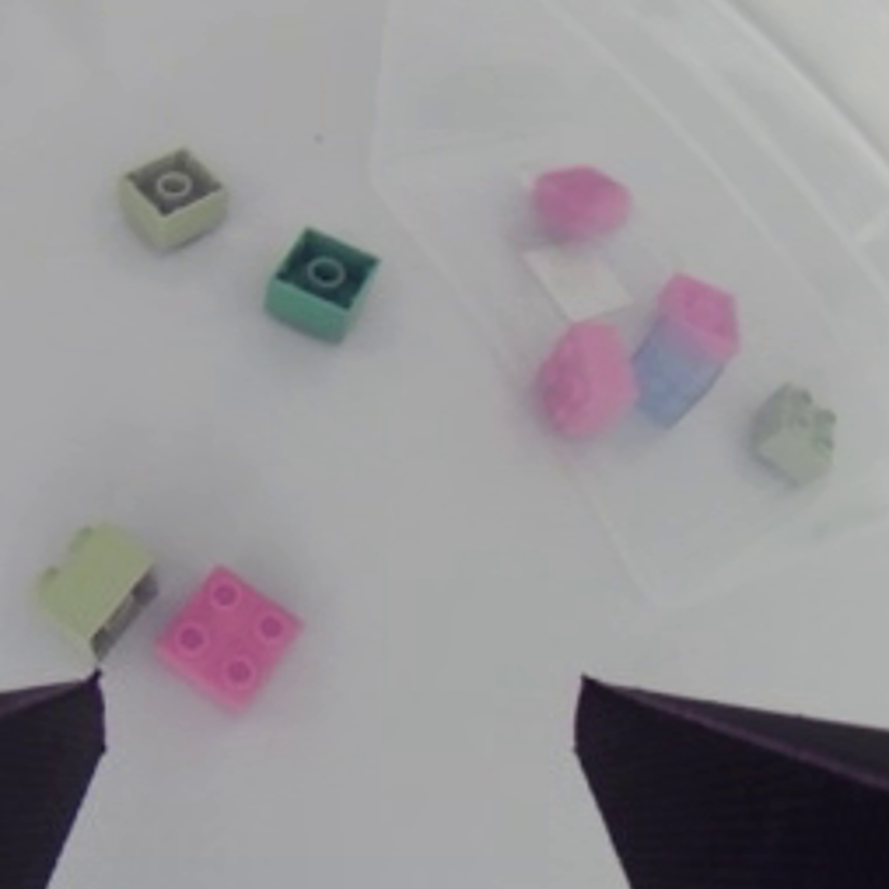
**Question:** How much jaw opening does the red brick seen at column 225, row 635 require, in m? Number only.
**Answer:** 0.031

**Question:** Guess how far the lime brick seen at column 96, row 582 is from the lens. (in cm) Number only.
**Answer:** 20.9

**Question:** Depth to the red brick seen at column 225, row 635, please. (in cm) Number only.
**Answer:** 22.3

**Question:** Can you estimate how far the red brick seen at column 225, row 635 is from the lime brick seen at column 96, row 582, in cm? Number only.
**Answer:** 4.0

